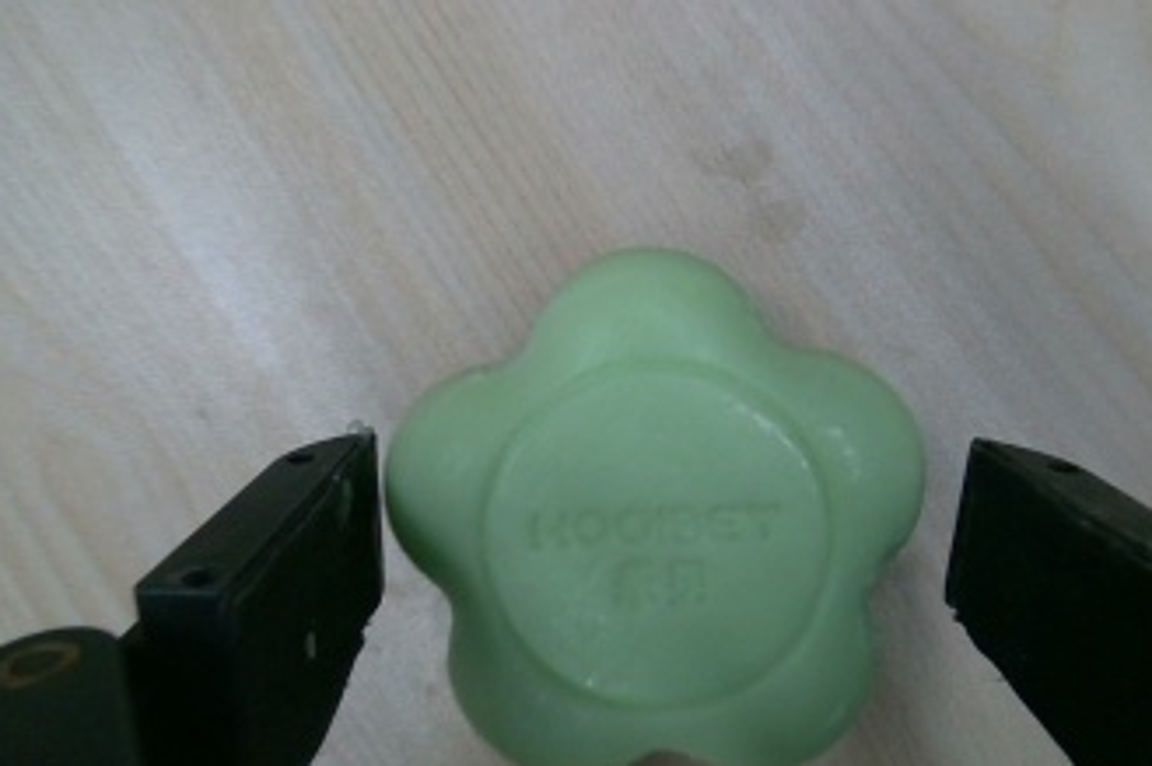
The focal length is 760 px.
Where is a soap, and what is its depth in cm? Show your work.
Pixel: (656, 480)
Edges: (434, 389), (867, 686)
Span in the image = sqrt((867 - 434)^2 + (686 - 389)^2) = 525 px
Real span ≈ 6.1 cm
Distance = focal length * real span / span in the image = 760 * 6.1 / 525 = 8.8 cm
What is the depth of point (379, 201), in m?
0.118
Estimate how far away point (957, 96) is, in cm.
11.5
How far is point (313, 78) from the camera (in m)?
0.117
